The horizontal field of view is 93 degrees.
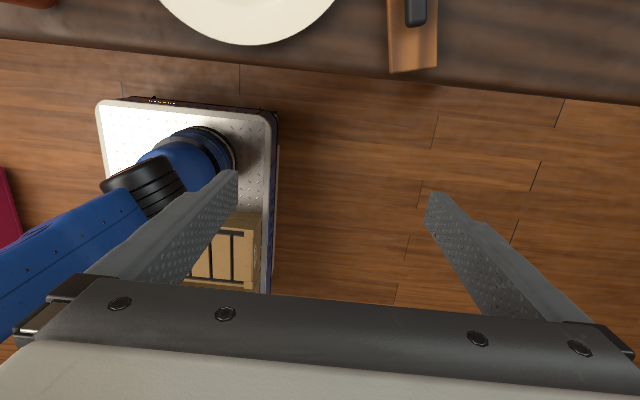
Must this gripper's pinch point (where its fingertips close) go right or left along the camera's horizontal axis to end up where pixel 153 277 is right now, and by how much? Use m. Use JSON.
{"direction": "left", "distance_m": 0.066}

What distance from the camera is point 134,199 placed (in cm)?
58.9

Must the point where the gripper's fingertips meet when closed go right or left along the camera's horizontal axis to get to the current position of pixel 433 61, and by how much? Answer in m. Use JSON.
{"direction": "right", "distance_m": 0.125}

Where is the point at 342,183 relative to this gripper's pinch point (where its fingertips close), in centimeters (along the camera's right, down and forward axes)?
(8.5, -6.7, 105.9)

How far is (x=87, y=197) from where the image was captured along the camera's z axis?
4.343ft

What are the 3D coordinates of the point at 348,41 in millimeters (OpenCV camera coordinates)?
(34, -190, 366)

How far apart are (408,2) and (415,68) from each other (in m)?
0.069

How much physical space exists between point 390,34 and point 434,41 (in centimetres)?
5.1

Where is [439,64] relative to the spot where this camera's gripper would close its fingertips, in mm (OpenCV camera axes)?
(137, -164, 164)

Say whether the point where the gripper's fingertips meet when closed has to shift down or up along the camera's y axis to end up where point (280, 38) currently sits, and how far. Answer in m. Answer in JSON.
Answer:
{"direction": "up", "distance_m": 0.184}

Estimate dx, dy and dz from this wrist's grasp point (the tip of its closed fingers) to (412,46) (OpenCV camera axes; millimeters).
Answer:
(99, -176, 145)

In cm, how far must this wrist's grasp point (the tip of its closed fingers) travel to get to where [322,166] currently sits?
104.2

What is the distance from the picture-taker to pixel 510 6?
348 mm

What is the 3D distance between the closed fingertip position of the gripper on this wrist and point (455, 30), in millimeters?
290

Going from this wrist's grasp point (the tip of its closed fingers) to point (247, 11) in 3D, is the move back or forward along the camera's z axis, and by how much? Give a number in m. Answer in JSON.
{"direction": "forward", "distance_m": 0.136}

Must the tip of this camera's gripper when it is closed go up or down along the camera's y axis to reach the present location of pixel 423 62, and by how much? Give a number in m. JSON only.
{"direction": "up", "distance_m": 0.160}

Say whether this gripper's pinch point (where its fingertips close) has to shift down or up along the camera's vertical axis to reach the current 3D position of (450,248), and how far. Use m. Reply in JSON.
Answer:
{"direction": "down", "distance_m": 0.029}

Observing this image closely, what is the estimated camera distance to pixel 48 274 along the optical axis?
401 mm

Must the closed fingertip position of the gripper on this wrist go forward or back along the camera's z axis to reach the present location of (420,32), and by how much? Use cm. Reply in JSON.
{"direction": "forward", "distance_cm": 14.0}

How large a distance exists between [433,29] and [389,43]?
0.165 feet
